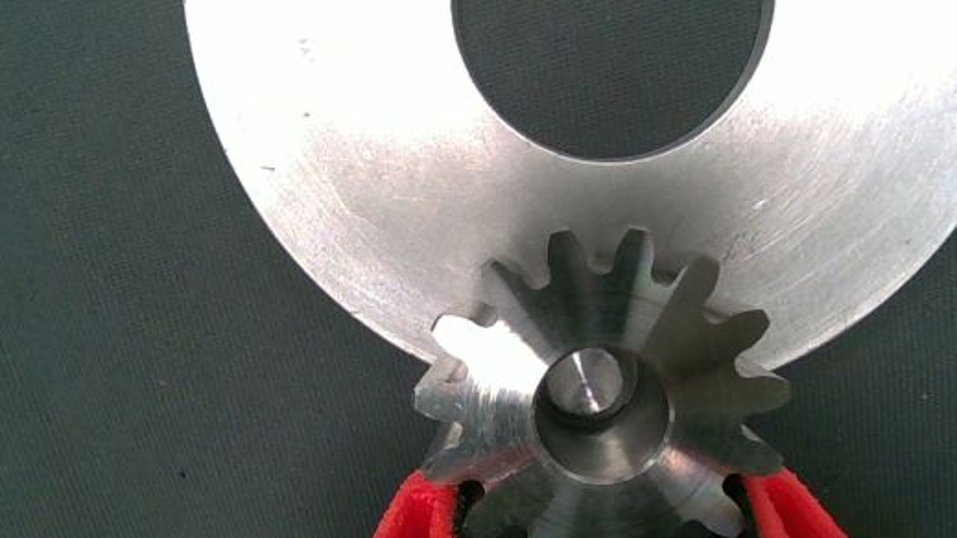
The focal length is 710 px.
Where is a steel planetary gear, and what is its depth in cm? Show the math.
Position in the image: (592, 395)
Edges: (436, 482), (766, 327)
Size in pixels = √((766 − 436)² + (482 − 327)²) = 365 px
True size ≈ 4.2 cm
Depth = focal length × true size ÷ size in pixels = 710 × 4.2 ÷ 365 = 8.2 cm
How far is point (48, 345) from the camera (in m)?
0.135
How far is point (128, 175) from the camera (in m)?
0.126
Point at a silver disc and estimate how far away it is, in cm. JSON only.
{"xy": [863, 131], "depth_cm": 11.4}
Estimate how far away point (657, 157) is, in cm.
11.7
